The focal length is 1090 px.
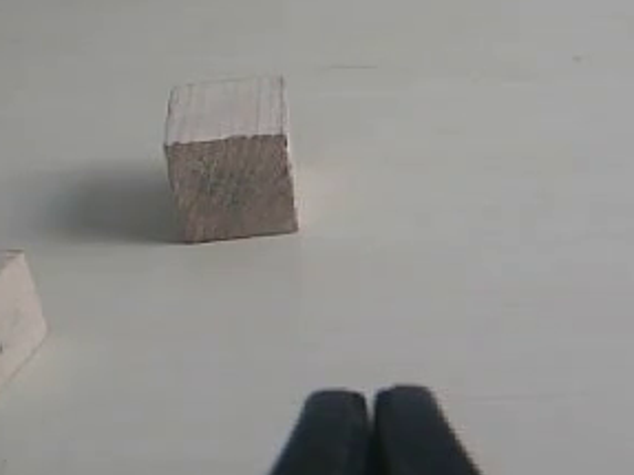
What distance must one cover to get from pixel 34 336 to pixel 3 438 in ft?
0.145

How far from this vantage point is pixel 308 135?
52.0 centimetres

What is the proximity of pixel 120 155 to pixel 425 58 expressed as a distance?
16.8 centimetres

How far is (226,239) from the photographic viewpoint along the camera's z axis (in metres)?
0.457

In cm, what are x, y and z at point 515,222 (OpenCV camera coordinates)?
(8.2, -0.6, 44.7)

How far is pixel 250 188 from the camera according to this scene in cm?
44.3

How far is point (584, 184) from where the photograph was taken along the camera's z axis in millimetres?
463

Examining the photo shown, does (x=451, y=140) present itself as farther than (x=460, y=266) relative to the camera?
Yes

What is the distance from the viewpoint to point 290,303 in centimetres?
42.1

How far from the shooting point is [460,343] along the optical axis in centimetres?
39.4

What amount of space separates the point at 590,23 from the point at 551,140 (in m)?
0.120

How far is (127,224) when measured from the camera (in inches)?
18.71

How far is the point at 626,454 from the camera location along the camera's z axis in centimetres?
34.7

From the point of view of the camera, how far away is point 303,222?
46.3 cm

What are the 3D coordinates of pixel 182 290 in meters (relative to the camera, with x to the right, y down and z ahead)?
(-0.053, 0.021, 0.435)

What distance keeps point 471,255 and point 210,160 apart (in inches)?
4.35

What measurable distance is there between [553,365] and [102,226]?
8.08 inches

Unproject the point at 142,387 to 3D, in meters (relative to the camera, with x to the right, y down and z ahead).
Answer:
(-0.062, 0.053, 0.393)

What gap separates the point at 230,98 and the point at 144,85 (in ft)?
0.450

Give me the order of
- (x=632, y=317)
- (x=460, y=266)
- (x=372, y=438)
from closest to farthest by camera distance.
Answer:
1. (x=372, y=438)
2. (x=632, y=317)
3. (x=460, y=266)

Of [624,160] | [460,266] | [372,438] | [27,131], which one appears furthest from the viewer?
[27,131]

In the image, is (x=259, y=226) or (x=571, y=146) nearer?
(x=259, y=226)

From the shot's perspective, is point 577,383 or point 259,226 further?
point 259,226
